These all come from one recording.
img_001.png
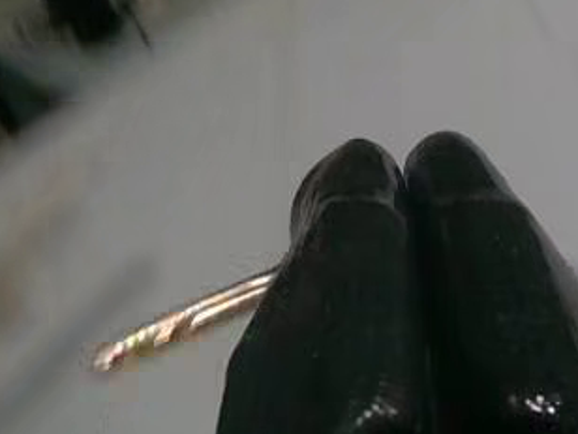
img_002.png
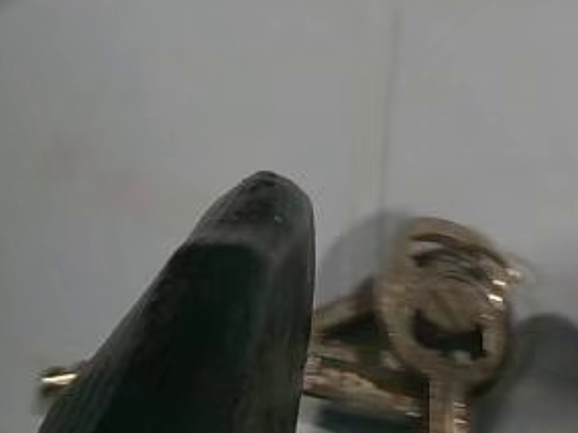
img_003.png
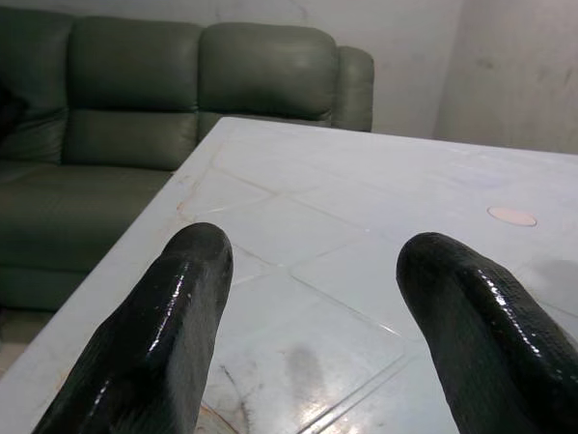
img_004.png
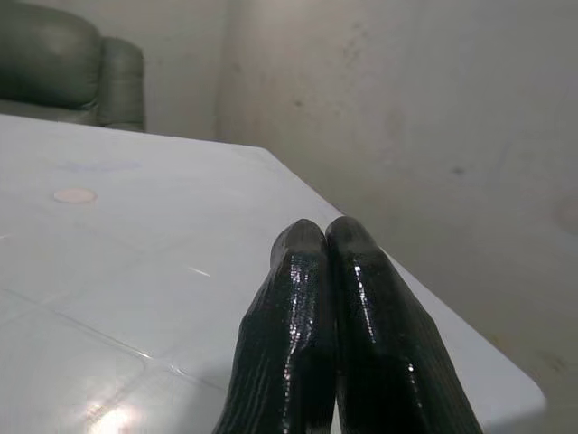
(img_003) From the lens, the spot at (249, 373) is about 20.6 centimetres away.
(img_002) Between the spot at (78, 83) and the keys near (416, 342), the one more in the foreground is the keys near (416, 342).
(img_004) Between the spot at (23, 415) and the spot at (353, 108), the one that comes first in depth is the spot at (23, 415).
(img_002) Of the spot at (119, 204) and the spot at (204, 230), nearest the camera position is the spot at (204, 230).
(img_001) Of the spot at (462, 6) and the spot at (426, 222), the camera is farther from the spot at (462, 6).
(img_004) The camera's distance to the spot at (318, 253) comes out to 7.6 centimetres.
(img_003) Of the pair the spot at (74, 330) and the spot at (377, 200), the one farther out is the spot at (377, 200).
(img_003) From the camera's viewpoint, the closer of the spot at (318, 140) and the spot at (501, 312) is the spot at (501, 312).
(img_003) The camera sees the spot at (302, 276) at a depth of 29.5 centimetres.
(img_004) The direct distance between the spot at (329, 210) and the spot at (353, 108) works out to 38.2 centimetres.
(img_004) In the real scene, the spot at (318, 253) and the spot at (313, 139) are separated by 94.8 centimetres, point to point.
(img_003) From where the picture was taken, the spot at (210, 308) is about 8.3 centimetres away.
